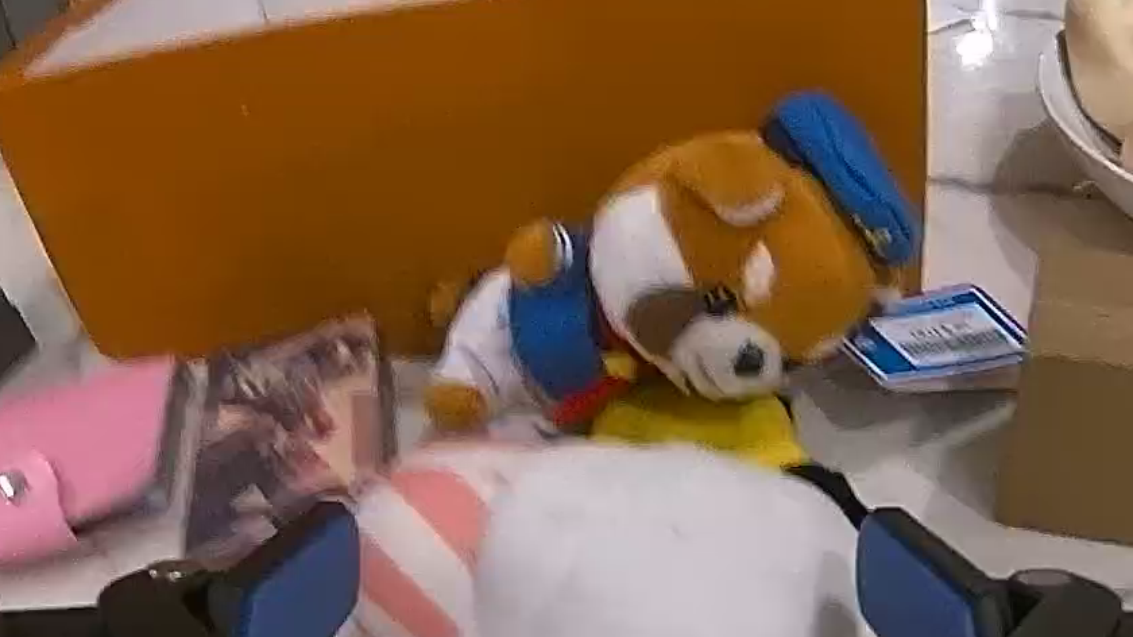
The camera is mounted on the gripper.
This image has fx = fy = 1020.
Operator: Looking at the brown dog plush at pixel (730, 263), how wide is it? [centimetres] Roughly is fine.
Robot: Somewhere near 5 centimetres.
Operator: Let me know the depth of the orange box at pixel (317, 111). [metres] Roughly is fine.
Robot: Maybe 0.27 metres.
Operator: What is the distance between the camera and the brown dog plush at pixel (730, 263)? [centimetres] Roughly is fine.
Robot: About 22 centimetres.
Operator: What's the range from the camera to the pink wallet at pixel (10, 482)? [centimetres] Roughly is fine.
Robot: Maybe 26 centimetres.
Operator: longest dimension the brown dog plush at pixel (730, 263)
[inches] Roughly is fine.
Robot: Roughly 5 inches at its longest.
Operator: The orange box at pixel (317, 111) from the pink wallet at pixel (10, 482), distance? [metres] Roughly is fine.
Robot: Approximately 0.15 metres.
